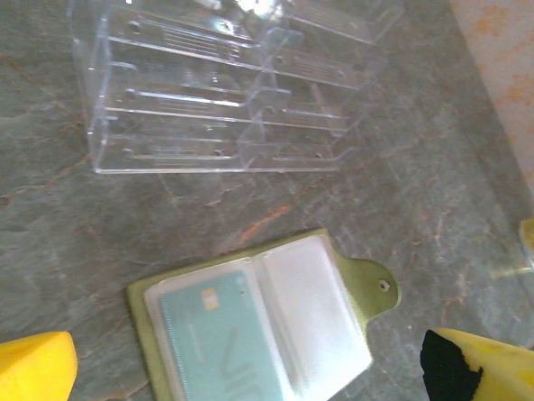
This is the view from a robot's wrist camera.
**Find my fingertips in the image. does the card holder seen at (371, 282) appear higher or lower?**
higher

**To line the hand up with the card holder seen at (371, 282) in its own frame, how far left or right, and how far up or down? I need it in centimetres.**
right by 9.6 cm; down by 9.1 cm

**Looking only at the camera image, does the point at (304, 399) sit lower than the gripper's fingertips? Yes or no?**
yes

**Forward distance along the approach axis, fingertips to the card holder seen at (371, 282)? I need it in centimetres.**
15.4 cm

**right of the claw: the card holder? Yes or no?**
yes

